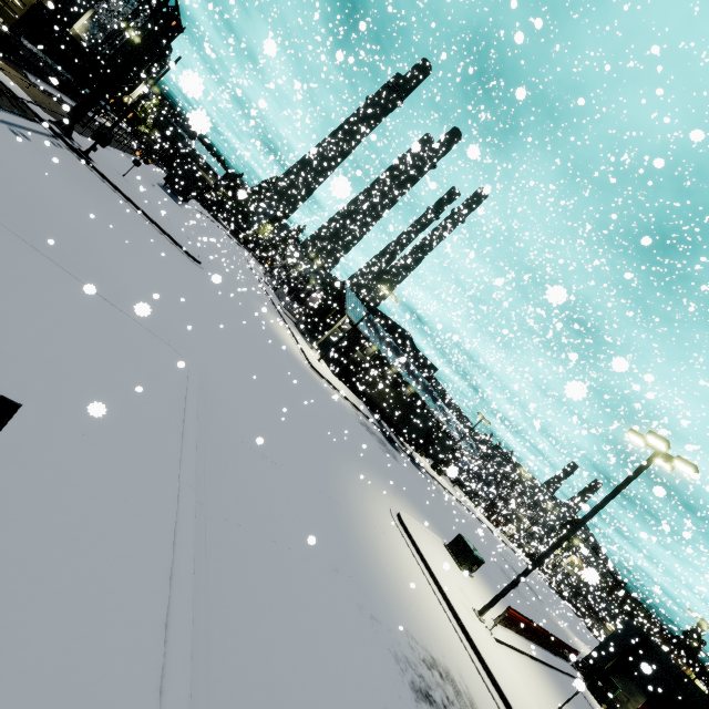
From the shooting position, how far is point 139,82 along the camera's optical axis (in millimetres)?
65062

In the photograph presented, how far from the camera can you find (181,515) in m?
5.55

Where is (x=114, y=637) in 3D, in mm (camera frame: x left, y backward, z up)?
(2455, -3629, -2897)

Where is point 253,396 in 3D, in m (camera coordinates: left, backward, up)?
(3.80, -13.30, -1.56)

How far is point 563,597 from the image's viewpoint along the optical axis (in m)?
70.1

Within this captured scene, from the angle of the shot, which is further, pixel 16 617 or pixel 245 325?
pixel 245 325

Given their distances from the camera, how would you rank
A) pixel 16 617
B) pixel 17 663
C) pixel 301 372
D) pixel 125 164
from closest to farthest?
1. pixel 17 663
2. pixel 16 617
3. pixel 301 372
4. pixel 125 164

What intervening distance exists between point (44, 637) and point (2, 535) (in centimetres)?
108

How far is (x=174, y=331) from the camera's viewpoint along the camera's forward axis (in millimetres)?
11820

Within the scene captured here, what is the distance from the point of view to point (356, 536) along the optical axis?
36.9 feet

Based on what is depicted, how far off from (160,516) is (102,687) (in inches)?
85.2

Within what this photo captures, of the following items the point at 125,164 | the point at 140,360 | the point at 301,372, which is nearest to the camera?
the point at 140,360

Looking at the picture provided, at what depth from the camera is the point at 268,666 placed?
517 cm

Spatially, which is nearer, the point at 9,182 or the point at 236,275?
the point at 9,182

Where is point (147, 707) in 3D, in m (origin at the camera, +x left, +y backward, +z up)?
(1.99, -3.42, -3.40)

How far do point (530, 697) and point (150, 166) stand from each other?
63388 mm

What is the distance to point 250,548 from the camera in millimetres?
6781

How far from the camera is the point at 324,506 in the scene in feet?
35.9

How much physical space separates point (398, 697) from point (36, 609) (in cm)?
692

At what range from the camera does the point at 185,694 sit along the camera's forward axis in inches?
147

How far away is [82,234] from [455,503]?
4286cm

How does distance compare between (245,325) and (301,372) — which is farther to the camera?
(301,372)

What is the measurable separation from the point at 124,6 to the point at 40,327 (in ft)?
212
